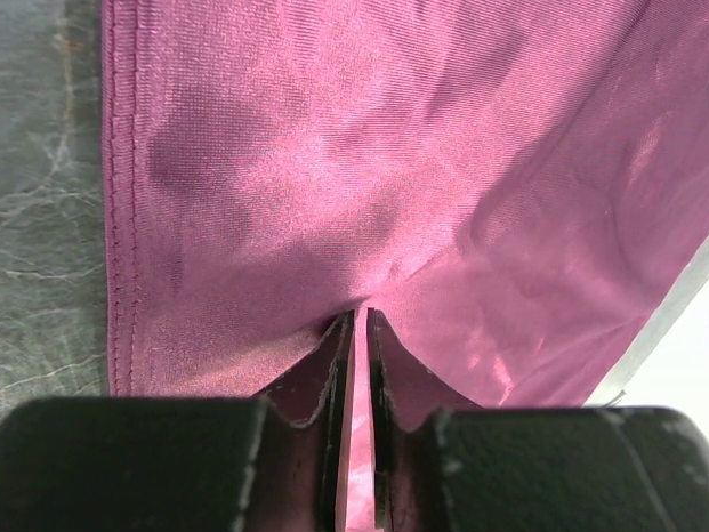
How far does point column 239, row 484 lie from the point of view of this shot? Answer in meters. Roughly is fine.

Roughly 0.04 m.

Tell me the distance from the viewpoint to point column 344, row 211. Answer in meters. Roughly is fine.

Somewhere near 0.12 m.

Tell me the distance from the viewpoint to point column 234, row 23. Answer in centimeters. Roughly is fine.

Point column 234, row 23 sits about 8 cm away.

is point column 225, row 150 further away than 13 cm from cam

no

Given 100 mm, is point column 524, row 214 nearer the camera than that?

no

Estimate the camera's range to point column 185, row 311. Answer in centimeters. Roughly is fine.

11 cm.

